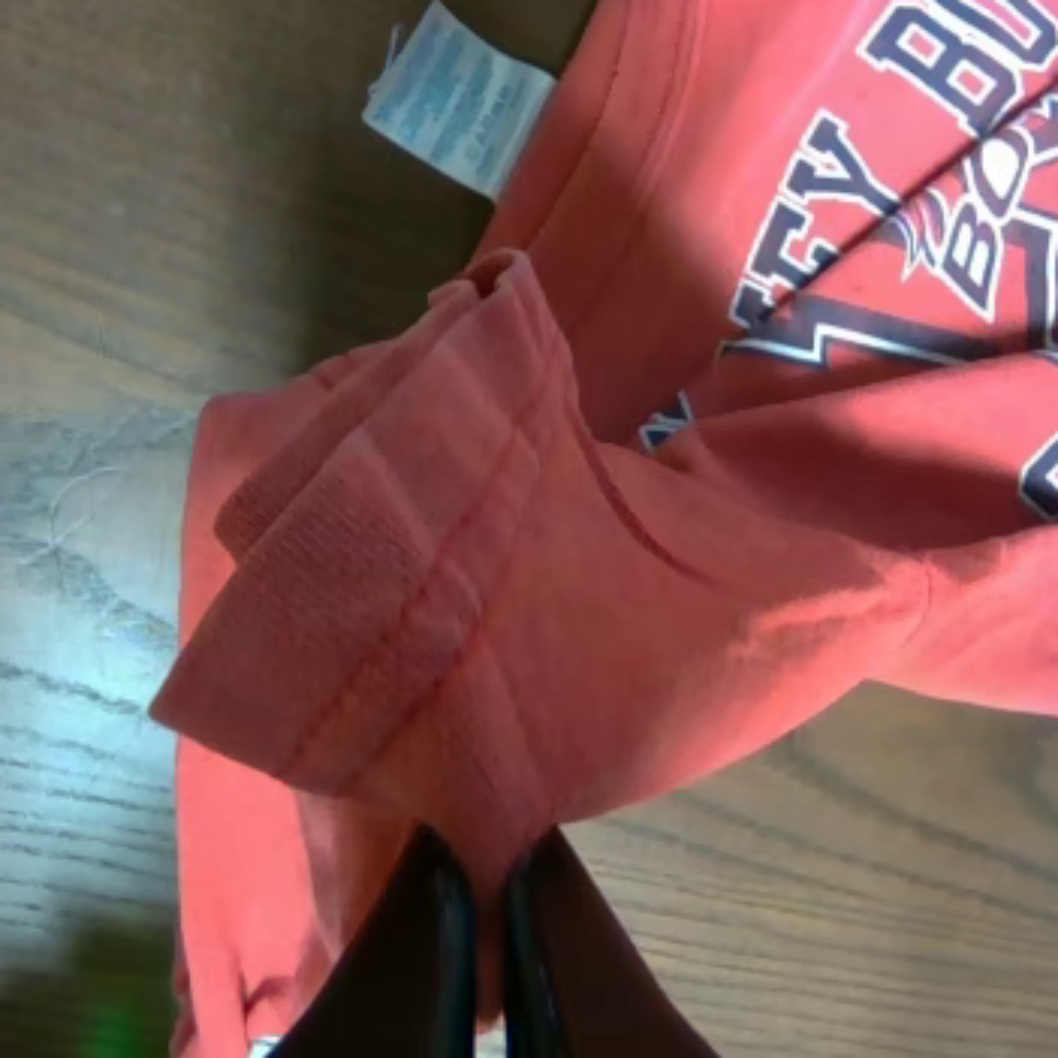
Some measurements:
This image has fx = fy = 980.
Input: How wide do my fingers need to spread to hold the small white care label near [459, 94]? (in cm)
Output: about 3.6 cm
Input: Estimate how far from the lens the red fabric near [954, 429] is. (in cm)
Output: about 26.4 cm
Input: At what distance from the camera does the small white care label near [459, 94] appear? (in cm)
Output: about 23.7 cm
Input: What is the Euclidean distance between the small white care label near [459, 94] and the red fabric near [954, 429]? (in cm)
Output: about 15.7 cm
